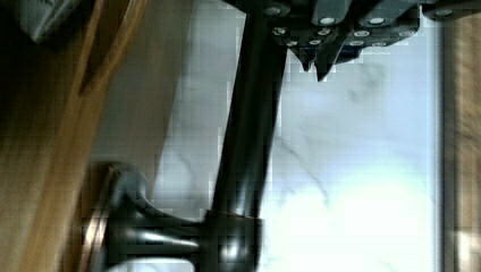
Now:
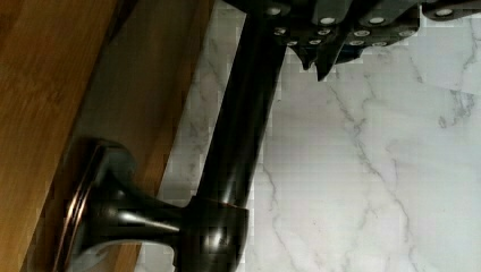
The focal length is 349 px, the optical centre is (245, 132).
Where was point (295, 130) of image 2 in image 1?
[208, 117]
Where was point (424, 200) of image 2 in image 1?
[336, 174]
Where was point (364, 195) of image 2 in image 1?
[278, 175]
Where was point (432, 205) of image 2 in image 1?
[344, 179]
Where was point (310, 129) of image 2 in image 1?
[223, 115]
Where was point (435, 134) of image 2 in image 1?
[345, 110]
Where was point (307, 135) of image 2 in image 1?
[221, 121]
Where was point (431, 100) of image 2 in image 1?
[341, 77]
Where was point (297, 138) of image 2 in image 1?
[211, 125]
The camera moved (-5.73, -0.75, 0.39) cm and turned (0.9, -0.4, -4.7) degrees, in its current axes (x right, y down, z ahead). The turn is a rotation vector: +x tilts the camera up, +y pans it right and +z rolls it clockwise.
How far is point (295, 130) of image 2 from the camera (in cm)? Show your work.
Match in image 1: (208, 117)
Lens distortion: small
With the camera's turn undone = (208, 117) rotated by (-0.9, 0.4, 4.7) degrees = (212, 120)
Disparity in x = 212 − 295 = -83 px
Pixels from centre = 212 − 245 = -33 px
Depth = (focal length × move right − pixels from centre × move ahead) / disparity = (349 × (-5.73) − (-33) × 0.39) / (-83) = (-1999.77 − (-12.87)) / (-83) = -1986.9 / (-83) = 23.9 cm
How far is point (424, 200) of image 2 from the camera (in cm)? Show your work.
Match in image 1: (336, 174)
Lens distortion: small
With the camera's turn undone = (336, 174) rotated by (-0.9, 0.4, 4.7) degrees = (335, 187)
Disparity in x = 335 − 424 = -89 px
Pixels from centre = 335 − 245 = 90 px
Depth = (focal length × move right − pixels from centre × move ahead) / disparity = (349 × (-5.73) − 90 × 0.39) / (-89) = (-1999.77 − 35.1) / (-89) = -2034.87 / (-89) = 22.9 cm
